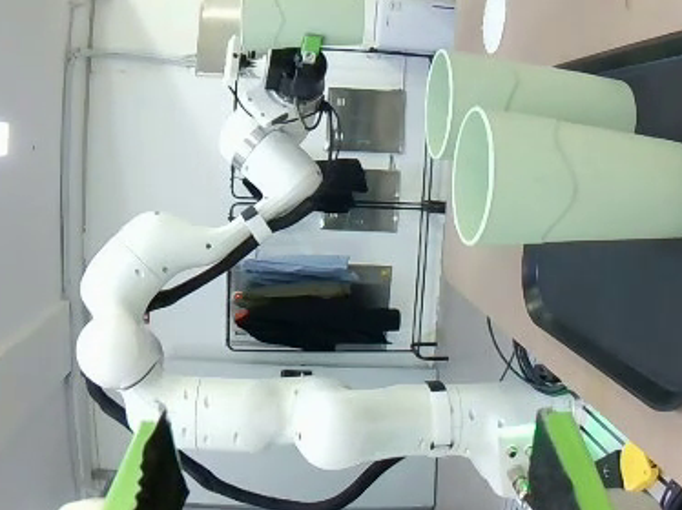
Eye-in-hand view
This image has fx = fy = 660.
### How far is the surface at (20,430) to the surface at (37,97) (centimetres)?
191.6 cm.

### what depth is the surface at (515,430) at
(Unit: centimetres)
89.6 cm.

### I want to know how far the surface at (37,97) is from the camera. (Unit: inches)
137.3 in.

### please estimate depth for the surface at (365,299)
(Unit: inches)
154.2 in.

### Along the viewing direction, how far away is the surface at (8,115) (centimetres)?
313.2 cm.

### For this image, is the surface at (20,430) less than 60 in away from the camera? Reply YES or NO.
NO.

